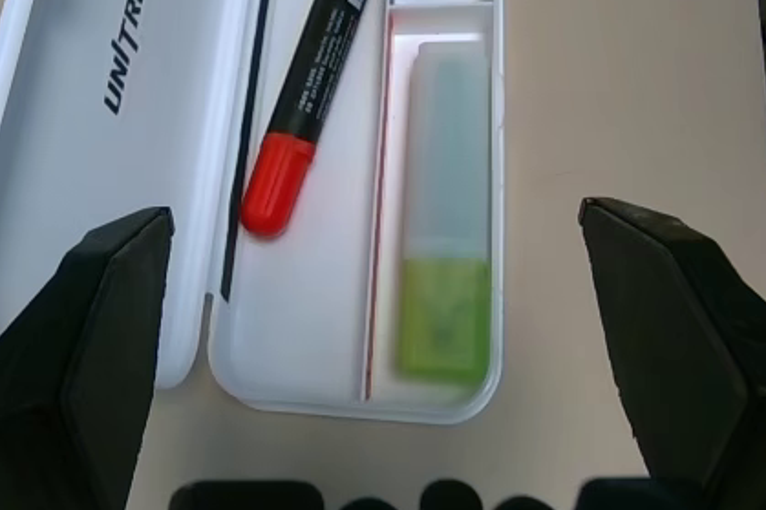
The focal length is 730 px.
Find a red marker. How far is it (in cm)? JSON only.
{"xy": [328, 35], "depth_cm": 24.8}
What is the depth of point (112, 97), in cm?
20.1
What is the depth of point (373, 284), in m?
0.224
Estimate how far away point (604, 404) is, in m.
0.204
